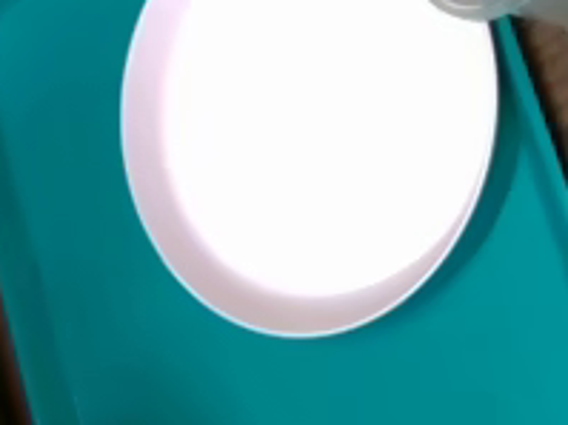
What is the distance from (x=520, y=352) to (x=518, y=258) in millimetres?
36

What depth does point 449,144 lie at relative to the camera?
1.176 feet

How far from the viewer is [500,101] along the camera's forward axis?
1.139 feet

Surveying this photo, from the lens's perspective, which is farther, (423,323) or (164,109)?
(164,109)

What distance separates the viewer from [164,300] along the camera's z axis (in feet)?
1.515

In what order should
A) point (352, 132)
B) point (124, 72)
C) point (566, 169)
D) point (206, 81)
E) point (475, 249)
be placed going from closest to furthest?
point (566, 169) < point (475, 249) < point (352, 132) < point (206, 81) < point (124, 72)

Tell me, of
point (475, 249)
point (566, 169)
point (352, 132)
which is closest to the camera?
point (566, 169)

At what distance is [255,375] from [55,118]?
177mm

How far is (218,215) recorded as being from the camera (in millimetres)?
429

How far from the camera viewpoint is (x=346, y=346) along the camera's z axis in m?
0.396

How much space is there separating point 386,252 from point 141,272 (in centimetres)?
14.2

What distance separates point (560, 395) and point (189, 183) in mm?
194

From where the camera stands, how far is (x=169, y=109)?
1.453 feet

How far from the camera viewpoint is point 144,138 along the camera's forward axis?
44.3 centimetres

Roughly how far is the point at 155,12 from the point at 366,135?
117 mm

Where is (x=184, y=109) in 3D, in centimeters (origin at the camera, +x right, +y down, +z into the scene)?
(-4.2, -4.6, 44.0)

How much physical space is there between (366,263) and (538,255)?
0.244ft

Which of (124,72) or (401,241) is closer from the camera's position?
(401,241)

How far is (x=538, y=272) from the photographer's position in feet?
1.119

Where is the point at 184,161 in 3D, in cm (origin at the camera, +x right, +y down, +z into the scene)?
(-4.2, -2.3, 43.9)

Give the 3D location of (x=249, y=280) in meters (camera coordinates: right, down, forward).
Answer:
(-0.013, 0.030, 0.414)

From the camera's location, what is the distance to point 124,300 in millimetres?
478

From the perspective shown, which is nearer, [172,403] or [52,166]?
[172,403]
